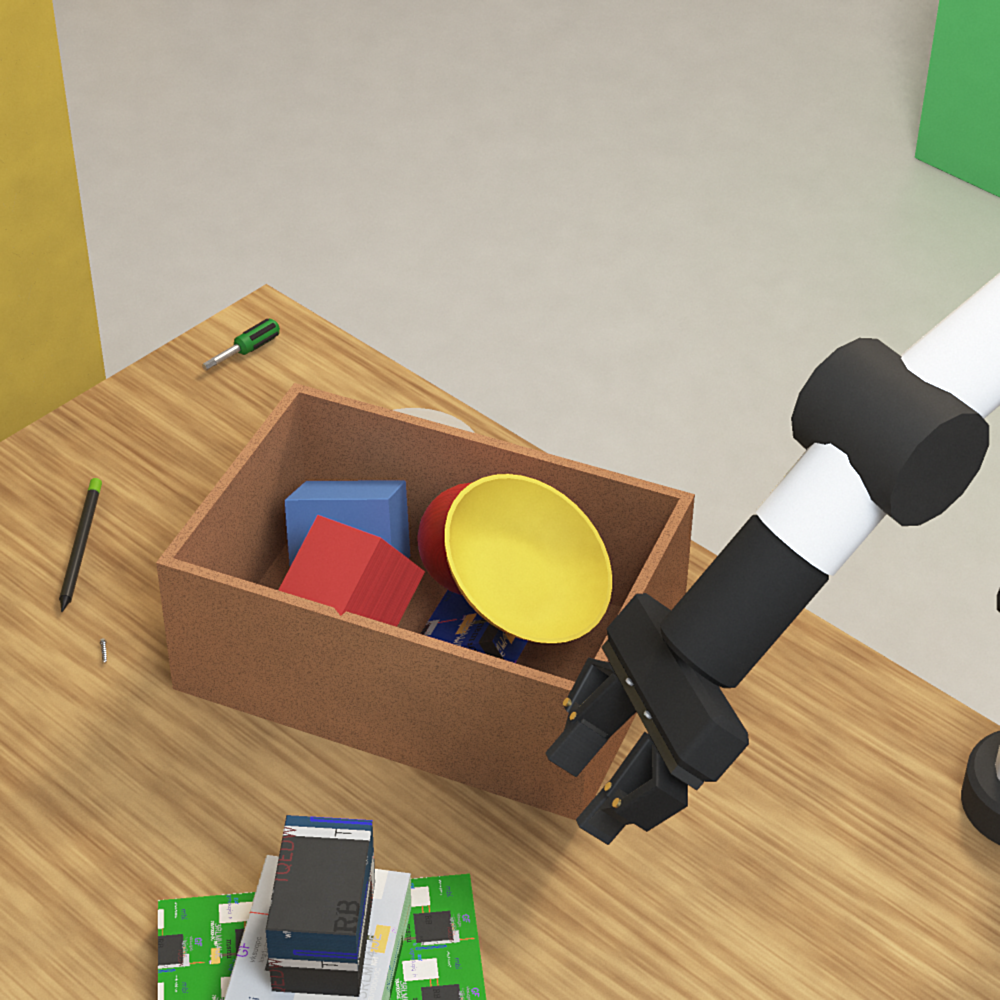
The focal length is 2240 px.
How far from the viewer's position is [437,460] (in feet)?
5.140

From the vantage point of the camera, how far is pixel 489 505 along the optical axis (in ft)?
4.842

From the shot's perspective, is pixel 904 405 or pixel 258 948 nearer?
pixel 904 405

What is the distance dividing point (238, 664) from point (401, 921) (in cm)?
23.9

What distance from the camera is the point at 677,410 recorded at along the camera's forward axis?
9.075 ft

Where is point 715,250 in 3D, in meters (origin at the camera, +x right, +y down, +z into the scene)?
(0.291, -0.337, 3.016)

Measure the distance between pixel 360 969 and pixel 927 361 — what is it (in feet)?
1.603

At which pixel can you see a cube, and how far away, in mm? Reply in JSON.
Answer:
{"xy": [352, 572], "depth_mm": 1424}

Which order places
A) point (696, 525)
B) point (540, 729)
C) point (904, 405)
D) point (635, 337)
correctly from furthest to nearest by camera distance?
point (635, 337) → point (696, 525) → point (540, 729) → point (904, 405)

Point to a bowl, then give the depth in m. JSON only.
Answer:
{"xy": [527, 559], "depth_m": 1.481}

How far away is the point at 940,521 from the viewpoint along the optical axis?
2620 millimetres

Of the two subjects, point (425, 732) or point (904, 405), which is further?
point (425, 732)

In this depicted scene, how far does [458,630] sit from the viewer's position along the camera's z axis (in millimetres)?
1511

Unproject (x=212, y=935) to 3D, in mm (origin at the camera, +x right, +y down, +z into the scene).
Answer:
(-174, 263, 1350)

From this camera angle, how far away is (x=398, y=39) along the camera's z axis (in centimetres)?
341.4

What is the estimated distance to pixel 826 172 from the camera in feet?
10.355

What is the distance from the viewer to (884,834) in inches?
56.69

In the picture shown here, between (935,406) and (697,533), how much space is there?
5.163 feet

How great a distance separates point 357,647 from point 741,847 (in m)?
0.277
